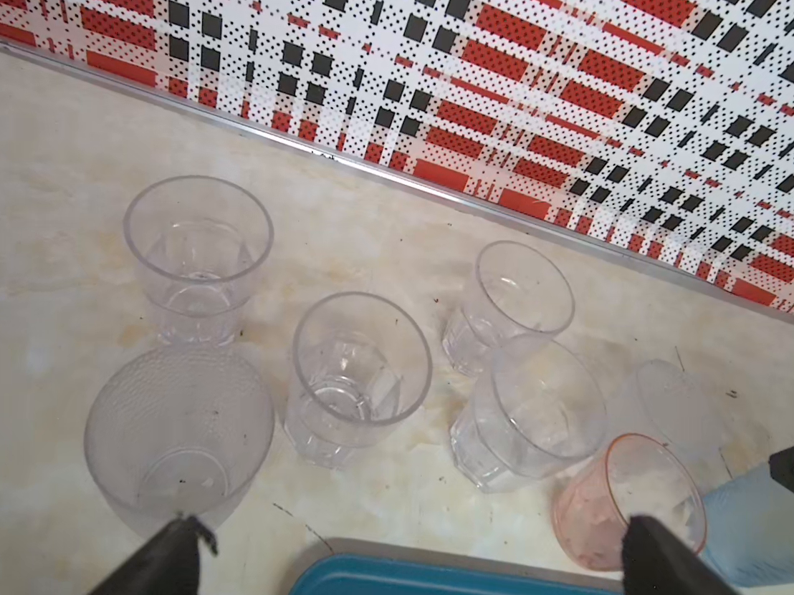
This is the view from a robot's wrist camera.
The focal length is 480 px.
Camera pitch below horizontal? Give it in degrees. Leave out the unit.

48

